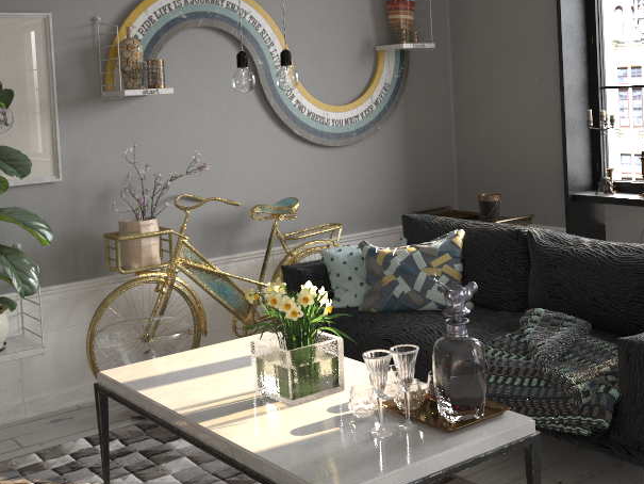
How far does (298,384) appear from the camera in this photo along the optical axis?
9.73ft

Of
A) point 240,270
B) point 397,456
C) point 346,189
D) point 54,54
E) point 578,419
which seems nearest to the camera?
point 397,456

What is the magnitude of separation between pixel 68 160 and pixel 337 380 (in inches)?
87.0

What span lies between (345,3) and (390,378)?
3109 mm

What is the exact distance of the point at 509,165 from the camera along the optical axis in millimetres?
5707

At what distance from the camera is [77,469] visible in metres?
3.95

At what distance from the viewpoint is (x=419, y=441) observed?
8.58 ft

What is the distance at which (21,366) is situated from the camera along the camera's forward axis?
15.2 feet

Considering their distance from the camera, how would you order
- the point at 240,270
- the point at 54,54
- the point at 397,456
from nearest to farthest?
the point at 397,456 < the point at 54,54 < the point at 240,270

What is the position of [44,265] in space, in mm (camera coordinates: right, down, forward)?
(-1319, 105, 4647)

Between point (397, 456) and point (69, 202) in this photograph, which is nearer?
point (397, 456)

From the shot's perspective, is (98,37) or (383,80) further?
(383,80)

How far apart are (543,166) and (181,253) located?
217 centimetres

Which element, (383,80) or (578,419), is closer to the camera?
(578,419)

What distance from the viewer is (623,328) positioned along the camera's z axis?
378cm

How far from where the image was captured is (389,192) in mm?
5813

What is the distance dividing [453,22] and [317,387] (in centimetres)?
355

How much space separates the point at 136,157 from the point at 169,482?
1.76 meters

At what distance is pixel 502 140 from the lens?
18.8 feet

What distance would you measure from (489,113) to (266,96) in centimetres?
147

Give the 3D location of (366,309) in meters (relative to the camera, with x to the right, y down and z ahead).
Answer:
(0.21, 0.32, 4.54)

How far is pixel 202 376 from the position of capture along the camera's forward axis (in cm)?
334

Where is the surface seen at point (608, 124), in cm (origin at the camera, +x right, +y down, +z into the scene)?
(163, -66, 524)
